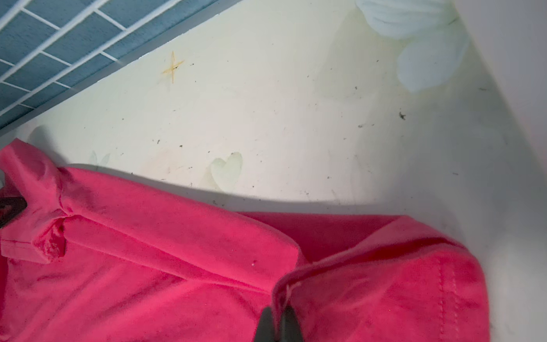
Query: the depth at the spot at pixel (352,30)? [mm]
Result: About 188 mm
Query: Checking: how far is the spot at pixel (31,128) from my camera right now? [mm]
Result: About 424 mm
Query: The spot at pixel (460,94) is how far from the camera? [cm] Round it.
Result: About 15 cm
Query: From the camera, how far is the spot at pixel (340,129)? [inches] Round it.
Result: About 7 in
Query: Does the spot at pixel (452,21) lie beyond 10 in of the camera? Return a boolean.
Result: False
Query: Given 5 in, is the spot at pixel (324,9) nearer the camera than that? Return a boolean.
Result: False
